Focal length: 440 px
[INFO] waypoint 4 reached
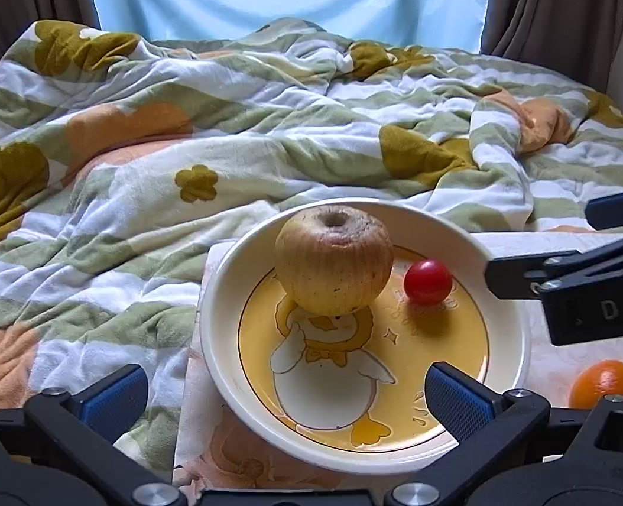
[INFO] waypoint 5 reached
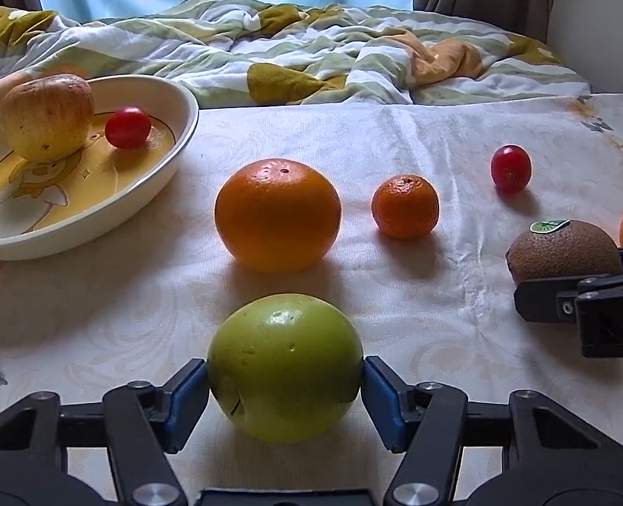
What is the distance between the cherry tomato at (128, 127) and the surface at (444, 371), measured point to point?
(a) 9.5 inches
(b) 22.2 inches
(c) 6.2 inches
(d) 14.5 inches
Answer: (a)
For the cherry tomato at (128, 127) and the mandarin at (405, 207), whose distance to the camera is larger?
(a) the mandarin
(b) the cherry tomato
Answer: (b)
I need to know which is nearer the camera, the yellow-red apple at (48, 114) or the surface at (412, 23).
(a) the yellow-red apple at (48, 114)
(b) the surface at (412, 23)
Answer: (a)
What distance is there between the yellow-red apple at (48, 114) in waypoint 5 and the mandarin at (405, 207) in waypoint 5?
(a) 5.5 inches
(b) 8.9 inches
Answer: (b)
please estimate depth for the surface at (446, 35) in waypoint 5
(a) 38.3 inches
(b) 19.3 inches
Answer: (a)
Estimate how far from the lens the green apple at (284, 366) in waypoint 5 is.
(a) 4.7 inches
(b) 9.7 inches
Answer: (a)
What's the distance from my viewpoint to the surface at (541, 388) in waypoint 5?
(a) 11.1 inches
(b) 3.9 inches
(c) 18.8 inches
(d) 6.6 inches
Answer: (d)
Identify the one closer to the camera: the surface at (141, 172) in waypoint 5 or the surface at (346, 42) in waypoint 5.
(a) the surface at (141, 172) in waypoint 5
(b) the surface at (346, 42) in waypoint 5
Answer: (a)
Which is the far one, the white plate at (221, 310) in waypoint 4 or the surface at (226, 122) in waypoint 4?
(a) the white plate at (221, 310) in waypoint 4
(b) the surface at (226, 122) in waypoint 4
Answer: (b)
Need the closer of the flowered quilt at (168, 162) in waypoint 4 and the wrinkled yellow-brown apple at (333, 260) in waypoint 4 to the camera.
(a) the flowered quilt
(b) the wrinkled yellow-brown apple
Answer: (b)
